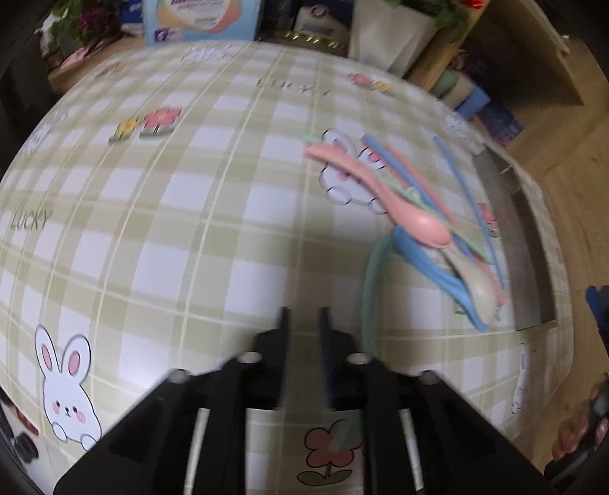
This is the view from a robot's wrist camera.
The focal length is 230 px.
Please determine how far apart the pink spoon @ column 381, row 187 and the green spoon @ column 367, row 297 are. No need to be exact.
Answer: approximately 9 cm
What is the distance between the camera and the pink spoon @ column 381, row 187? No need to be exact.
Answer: approximately 18 cm
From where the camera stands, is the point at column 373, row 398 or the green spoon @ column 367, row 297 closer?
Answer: the point at column 373, row 398
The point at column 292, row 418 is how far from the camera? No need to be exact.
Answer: approximately 12 cm
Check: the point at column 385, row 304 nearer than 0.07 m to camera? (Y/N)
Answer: N
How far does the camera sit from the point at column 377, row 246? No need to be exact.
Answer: approximately 17 cm
